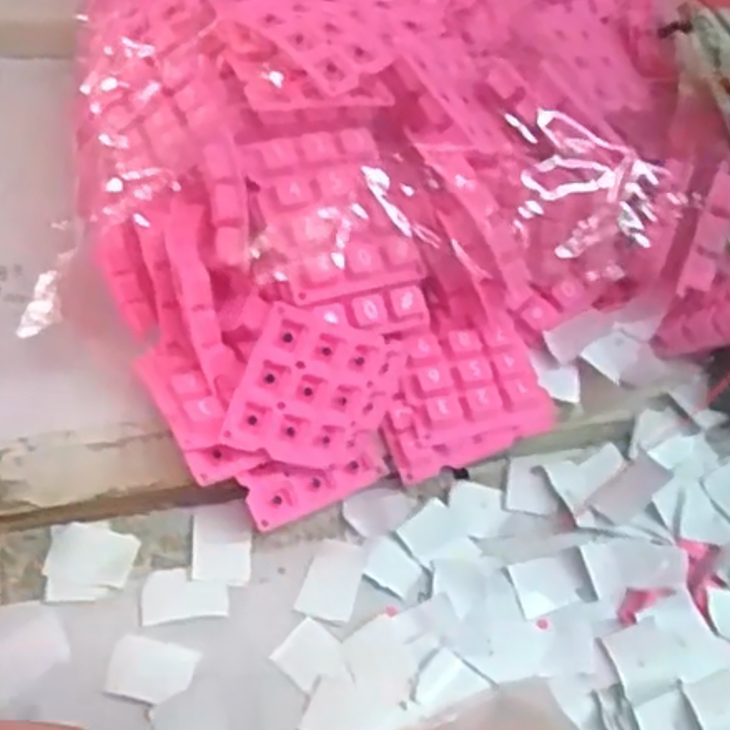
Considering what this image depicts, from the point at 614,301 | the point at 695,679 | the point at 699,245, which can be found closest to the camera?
the point at 695,679

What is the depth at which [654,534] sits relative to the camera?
35.2 cm

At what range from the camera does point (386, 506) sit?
36.3 cm

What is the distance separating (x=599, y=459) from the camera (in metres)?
0.375

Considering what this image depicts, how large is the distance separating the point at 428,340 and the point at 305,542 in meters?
0.088

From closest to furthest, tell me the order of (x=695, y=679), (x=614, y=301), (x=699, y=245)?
(x=695, y=679), (x=699, y=245), (x=614, y=301)

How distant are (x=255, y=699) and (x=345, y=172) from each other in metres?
0.182

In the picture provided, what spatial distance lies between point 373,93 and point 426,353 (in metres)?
0.093

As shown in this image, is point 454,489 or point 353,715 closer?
point 353,715

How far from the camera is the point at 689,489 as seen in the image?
0.359m

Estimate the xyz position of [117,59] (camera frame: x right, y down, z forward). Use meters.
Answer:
(-0.091, -0.113, 0.372)

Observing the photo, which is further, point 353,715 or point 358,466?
point 358,466

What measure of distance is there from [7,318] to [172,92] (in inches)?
4.48

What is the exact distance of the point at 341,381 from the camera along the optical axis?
13.02 inches

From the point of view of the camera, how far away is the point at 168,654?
0.331 metres

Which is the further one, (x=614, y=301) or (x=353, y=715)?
(x=614, y=301)

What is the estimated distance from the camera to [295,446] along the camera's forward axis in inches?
13.04

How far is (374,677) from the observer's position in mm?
326

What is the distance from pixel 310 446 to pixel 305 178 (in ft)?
0.302

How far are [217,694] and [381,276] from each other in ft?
0.499

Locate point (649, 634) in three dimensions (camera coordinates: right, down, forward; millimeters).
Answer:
(98, 93, 325)

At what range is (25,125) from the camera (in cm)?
47.1

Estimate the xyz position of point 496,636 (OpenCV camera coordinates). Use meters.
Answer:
(0.046, 0.095, 0.334)
